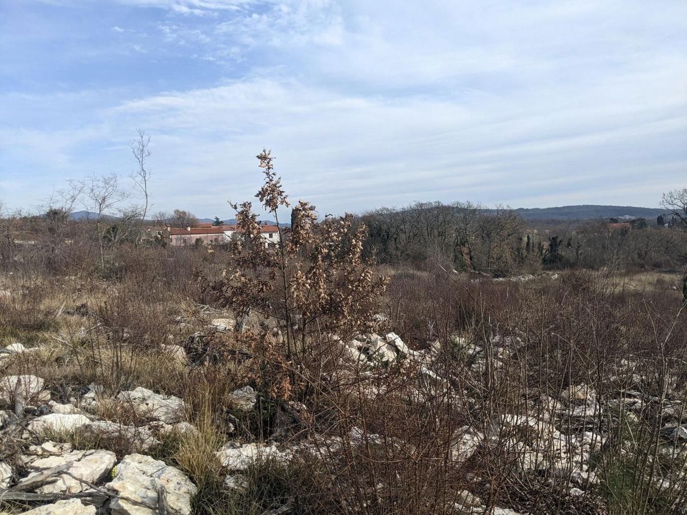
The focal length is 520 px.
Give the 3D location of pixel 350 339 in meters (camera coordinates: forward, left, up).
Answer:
(5.19, -0.07, -0.82)

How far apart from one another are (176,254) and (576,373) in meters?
11.4

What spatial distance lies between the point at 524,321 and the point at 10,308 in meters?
7.44

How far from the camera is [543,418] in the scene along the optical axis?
11.6ft

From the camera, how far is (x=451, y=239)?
92.4 feet

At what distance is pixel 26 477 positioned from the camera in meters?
3.46

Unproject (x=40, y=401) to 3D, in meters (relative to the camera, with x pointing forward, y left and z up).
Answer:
(4.71, 2.76, -1.31)

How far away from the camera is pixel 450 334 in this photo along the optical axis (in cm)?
392

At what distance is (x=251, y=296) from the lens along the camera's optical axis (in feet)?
16.7

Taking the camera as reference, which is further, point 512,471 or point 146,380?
point 146,380

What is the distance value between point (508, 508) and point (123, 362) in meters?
4.29

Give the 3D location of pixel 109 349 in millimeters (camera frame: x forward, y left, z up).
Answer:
(6367, 2881, -1132)

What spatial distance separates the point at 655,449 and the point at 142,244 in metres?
16.8

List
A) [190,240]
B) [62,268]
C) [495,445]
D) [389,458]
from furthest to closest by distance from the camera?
[190,240] > [62,268] > [495,445] > [389,458]

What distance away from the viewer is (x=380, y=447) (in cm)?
277

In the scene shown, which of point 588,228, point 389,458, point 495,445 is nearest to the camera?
point 389,458

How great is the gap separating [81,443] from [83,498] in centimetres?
78

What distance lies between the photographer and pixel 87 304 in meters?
8.49

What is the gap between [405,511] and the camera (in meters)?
2.53

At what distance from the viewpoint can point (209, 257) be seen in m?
13.9

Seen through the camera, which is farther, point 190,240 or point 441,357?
point 190,240

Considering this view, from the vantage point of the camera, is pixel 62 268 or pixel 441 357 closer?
pixel 441 357

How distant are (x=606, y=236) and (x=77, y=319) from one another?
1242 inches
